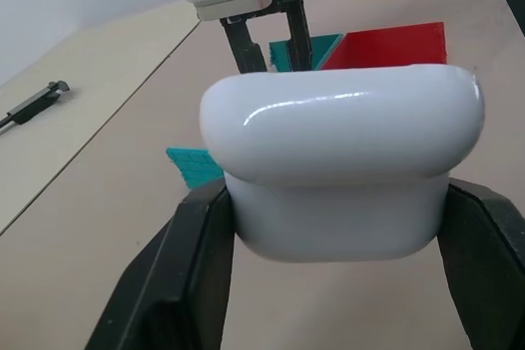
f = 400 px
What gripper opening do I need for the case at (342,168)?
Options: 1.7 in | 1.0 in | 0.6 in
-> 1.7 in
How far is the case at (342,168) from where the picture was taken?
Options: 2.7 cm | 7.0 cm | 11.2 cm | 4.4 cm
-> 7.0 cm
